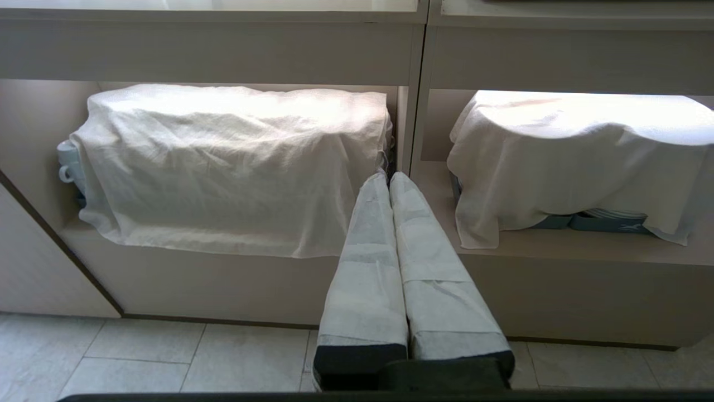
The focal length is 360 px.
<question>Would you say the spot at pixel x=163, y=259 sits under 20 inches away from the camera?
[A] No [B] Yes</question>
<answer>A</answer>
<question>Is the spot at pixel x=125, y=51 more distant from the camera than 30 inches?
[A] No [B] Yes</question>
<answer>A</answer>
<question>What depth does the camera see the spot at pixel x=207, y=173 at?
[A] 64.0 inches [B] 45.6 inches [C] 32.5 inches [D] 23.2 inches</question>
<answer>C</answer>
<question>Depth estimate for the spot at pixel x=194, y=121, please.
[A] 33.5 inches [B] 19.1 inches</question>
<answer>A</answer>
<question>Quick check: how far is the spot at pixel x=604, y=369 from the spot at pixel x=695, y=133?
[A] 27.5 inches [B] 12.5 inches</question>
<answer>A</answer>
<question>Less than 90 inches from the camera: is that where the spot at pixel x=604, y=369 is?
[A] Yes [B] No</question>
<answer>A</answer>
<question>please estimate depth for the spot at pixel x=695, y=133
[A] 28.0 inches [B] 15.2 inches [C] 51.6 inches</question>
<answer>A</answer>
